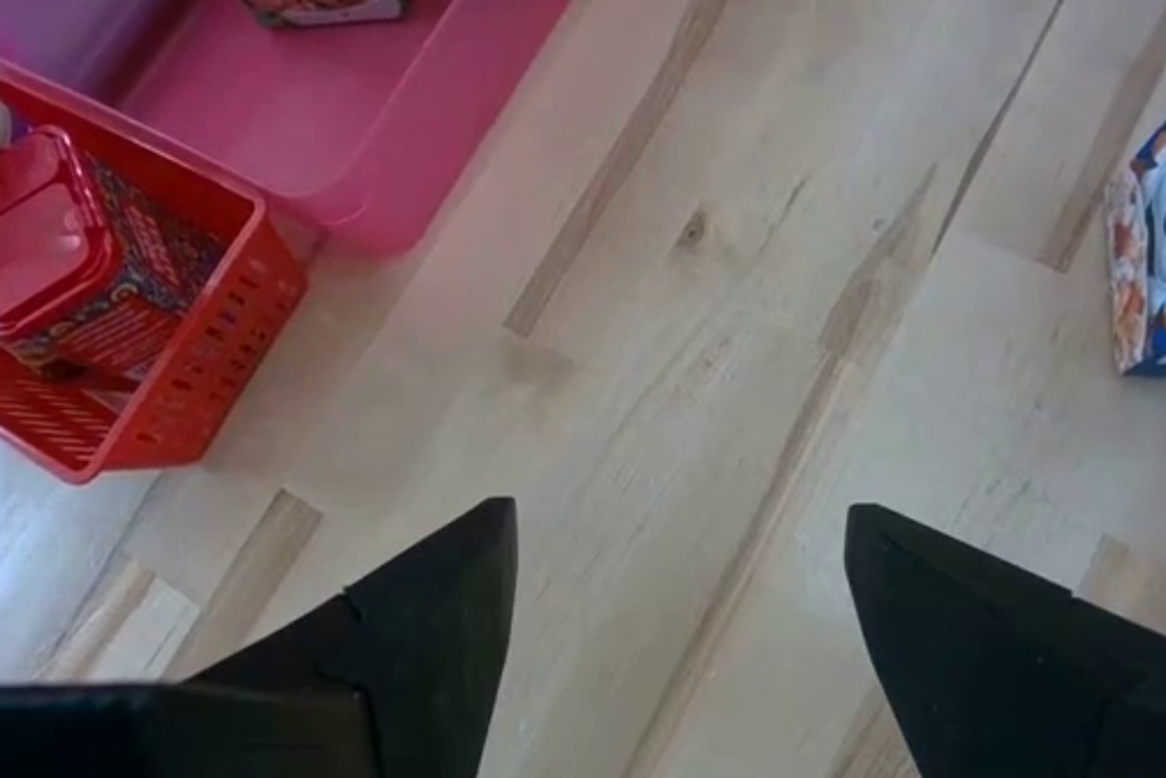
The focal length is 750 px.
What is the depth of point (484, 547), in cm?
8.8
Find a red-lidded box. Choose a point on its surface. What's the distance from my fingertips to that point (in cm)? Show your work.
Where the fingertips would meet: at (684, 531), depth ≈ 11.0 cm
Red-lidded box: at (86, 262), depth ≈ 22.7 cm
Forward = object depth − fingertip depth = 22.7 − 11.0 = 11.7 cm
Right of the fingertips ≈ -17.2 cm
Down from the fingertips ≈ -6.1 cm
Straight-line distance = √(forward² + right² + down²) = √(11.7² + (-17.2)² + (-6.1)²) = 21.7 cm
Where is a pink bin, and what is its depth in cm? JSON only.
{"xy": [343, 114], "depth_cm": 32.9}
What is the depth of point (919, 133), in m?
0.287
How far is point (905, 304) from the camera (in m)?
0.271
